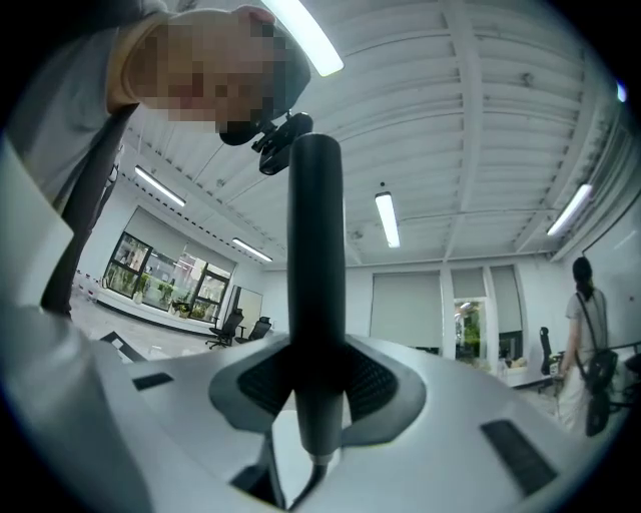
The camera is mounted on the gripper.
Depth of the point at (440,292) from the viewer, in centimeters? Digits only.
273.8
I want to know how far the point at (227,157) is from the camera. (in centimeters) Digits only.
161.4
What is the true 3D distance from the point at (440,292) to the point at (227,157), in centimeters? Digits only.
448.8
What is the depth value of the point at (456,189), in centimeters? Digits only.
150.2
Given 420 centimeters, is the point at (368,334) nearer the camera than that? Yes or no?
Yes
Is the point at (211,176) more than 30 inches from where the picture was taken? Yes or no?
Yes
